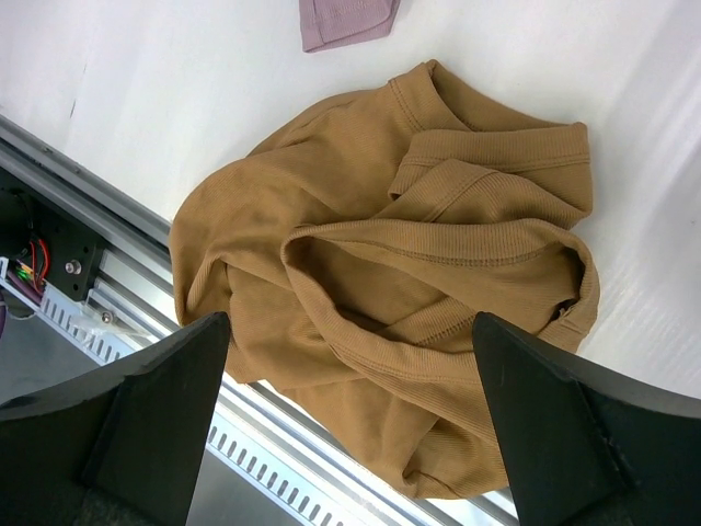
Measured left/right from the fingertips, the fabric at pixel (332,24) sits 0.013 m to the left.
To be level with the brown garment at pixel (412,205), the gripper must still advance 0.104 m.
With respect to the gripper tips, the lateral displacement of the brown garment at pixel (412,205) is 0.035 m to the right.
